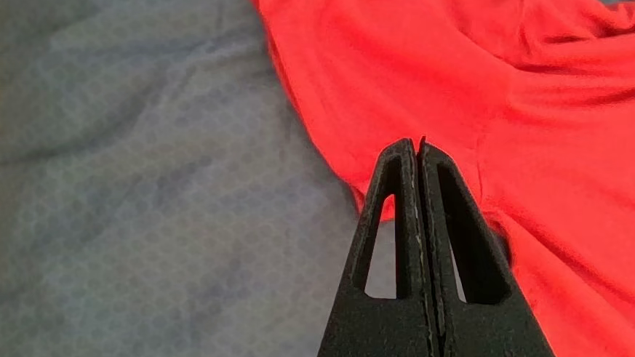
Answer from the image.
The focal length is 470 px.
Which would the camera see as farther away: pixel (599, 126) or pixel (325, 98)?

pixel (599, 126)

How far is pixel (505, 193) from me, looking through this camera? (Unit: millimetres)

255

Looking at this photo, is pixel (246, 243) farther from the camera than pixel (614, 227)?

No

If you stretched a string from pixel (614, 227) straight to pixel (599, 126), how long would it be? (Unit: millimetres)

64

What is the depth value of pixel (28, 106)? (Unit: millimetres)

239

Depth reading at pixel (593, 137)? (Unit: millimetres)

276

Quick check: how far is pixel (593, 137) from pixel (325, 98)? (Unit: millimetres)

172

